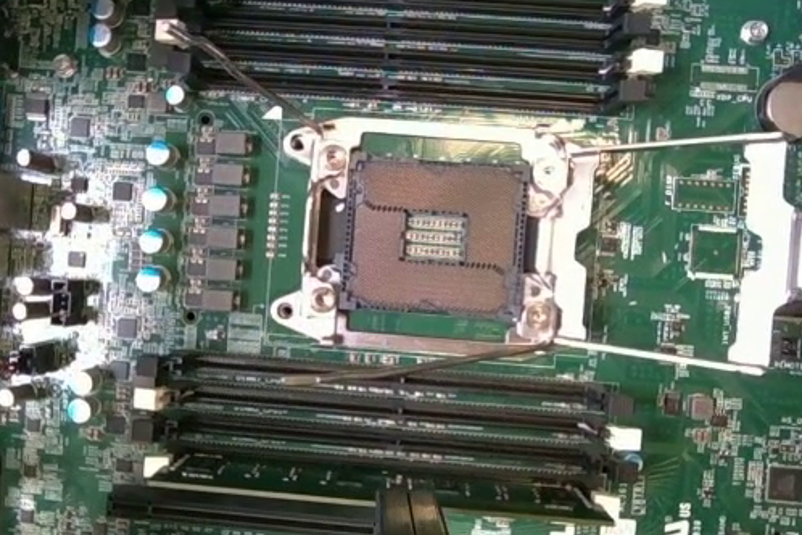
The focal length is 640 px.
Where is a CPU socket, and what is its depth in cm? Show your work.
Location: (416, 236)
Endpoints: (305, 228), (574, 246)
Apparent size = √((574 − 305)² + (246 − 228)²) = 270 px
True size ≈ 8.6 cm
Depth = focal length × true size ÷ apparent size = 640 × 8.6 ÷ 270 = 20.4 cm
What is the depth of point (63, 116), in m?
0.218
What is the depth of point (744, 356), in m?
0.162
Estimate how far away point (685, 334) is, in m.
0.208
